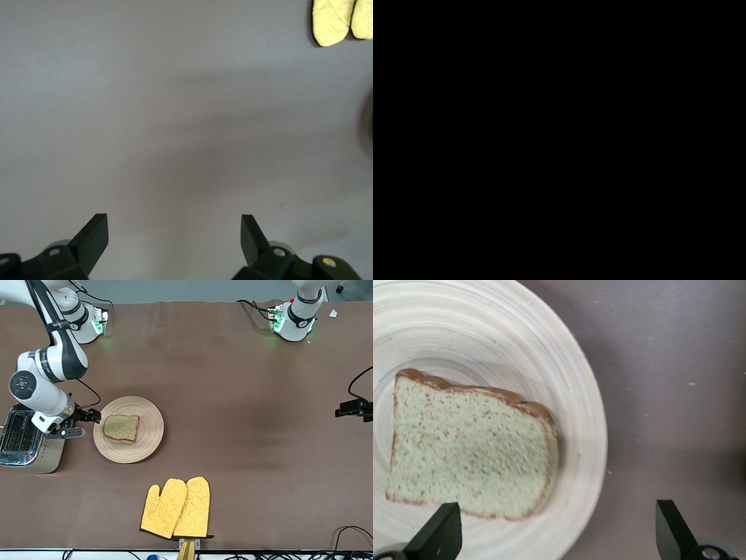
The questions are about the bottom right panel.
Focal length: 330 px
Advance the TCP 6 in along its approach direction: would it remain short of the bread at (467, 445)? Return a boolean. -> false
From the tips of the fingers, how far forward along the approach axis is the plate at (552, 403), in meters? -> Approximately 0.114 m.
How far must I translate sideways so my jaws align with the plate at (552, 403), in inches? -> Should be 0.4 in left.
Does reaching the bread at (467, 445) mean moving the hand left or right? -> From what I can see, left.
